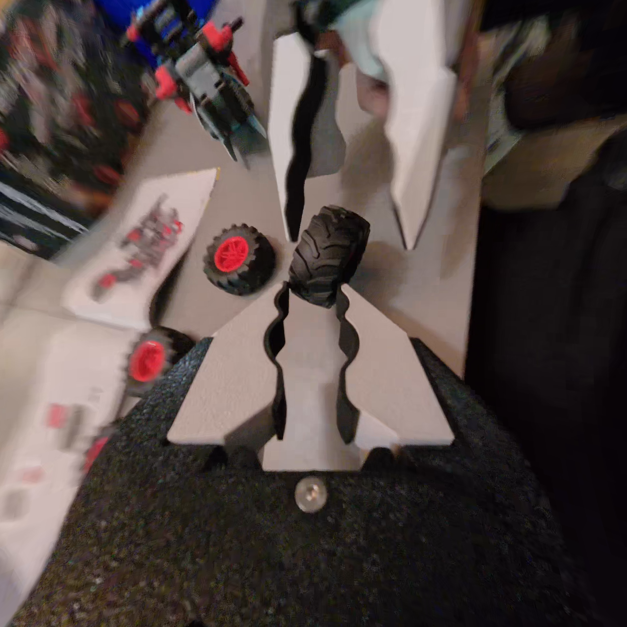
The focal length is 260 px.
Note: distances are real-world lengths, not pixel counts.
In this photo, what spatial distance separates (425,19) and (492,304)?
175 millimetres

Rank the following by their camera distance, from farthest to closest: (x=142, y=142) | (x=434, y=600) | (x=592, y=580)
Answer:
1. (x=142, y=142)
2. (x=592, y=580)
3. (x=434, y=600)

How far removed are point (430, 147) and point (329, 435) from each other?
155 mm

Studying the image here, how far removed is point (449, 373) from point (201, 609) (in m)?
0.077

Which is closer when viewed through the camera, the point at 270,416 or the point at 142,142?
the point at 270,416

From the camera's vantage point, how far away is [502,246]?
0.717 ft

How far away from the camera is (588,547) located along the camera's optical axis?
0.139 meters

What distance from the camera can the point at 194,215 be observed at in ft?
0.908

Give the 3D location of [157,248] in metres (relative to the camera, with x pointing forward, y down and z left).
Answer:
(0.272, -0.067, 0.162)

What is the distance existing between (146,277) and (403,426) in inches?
10.41

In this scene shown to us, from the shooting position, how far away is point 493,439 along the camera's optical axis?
0.064 metres

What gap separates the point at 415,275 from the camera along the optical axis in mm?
170

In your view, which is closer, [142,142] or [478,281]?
[478,281]

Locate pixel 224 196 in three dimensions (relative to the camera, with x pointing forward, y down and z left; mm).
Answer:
(269, -119, 90)

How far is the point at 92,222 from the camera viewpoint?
1.123 feet

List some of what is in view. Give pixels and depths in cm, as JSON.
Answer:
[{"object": "black lego wheel", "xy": [327, 258], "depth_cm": 13.0}]

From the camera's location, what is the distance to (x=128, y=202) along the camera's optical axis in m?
0.338

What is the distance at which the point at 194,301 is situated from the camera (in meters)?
0.236
